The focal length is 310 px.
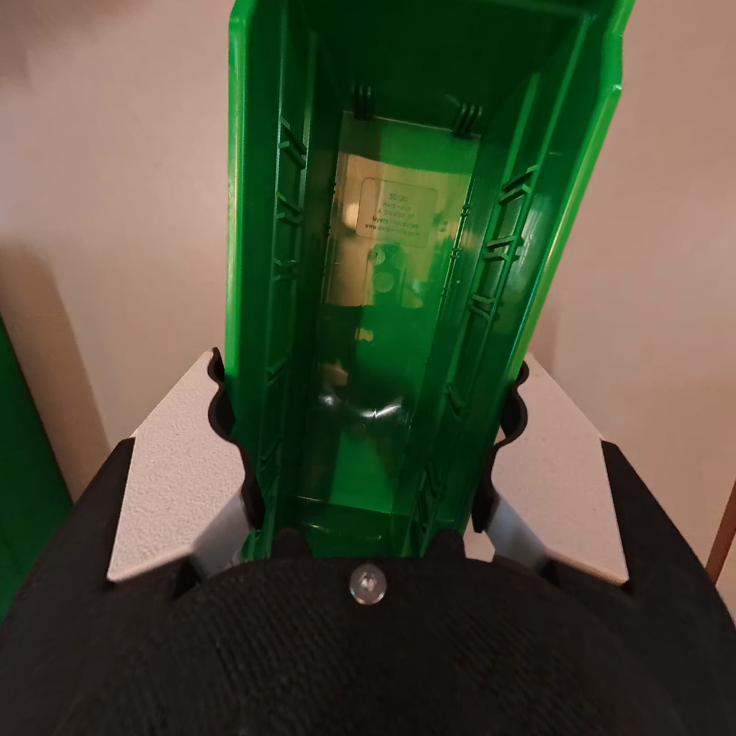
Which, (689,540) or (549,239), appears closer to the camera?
(549,239)

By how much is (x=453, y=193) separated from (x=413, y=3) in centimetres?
8.0

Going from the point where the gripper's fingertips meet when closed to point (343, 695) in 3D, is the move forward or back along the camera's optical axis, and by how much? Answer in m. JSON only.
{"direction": "back", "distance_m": 0.114}

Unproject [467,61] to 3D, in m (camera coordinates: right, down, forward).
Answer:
(0.037, -0.115, 0.116)

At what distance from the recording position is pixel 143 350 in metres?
0.22

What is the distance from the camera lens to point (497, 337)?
0.12 meters

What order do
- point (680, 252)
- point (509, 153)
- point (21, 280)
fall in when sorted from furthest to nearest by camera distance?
point (21, 280)
point (680, 252)
point (509, 153)

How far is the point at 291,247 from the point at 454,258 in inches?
3.59

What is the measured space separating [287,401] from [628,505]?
0.455 feet

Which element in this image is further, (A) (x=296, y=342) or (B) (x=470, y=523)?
(B) (x=470, y=523)

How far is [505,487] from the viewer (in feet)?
0.23

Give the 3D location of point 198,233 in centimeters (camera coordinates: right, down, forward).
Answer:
(-10.7, -8.5, 19.5)

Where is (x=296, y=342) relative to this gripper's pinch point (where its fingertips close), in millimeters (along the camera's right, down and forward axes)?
(-38, 1, 9)

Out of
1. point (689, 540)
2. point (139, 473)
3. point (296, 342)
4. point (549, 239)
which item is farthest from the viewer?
point (689, 540)

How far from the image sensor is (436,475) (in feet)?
0.52

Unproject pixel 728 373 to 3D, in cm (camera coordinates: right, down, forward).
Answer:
(23.9, 0.4, 20.5)

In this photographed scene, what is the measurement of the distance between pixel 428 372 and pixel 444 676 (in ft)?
0.53

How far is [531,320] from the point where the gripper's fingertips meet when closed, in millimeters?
74

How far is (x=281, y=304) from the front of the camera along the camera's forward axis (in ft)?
0.45

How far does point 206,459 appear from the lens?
2.95 inches

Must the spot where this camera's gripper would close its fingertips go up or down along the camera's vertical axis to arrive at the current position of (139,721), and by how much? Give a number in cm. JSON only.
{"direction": "down", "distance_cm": 5.7}

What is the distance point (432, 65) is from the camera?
12.1 cm

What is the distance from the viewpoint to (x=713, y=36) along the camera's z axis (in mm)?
153

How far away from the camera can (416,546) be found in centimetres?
17.8

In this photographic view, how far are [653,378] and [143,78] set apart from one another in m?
0.36

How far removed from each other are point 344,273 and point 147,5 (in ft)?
0.55

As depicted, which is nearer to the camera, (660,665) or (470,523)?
(660,665)
